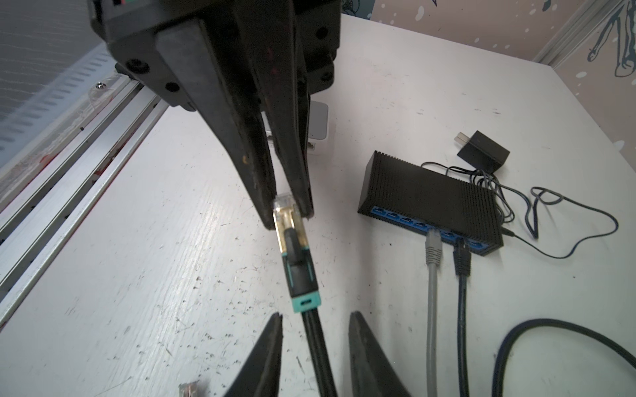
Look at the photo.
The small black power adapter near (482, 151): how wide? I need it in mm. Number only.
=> 41
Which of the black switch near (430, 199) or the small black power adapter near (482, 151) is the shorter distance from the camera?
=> black switch
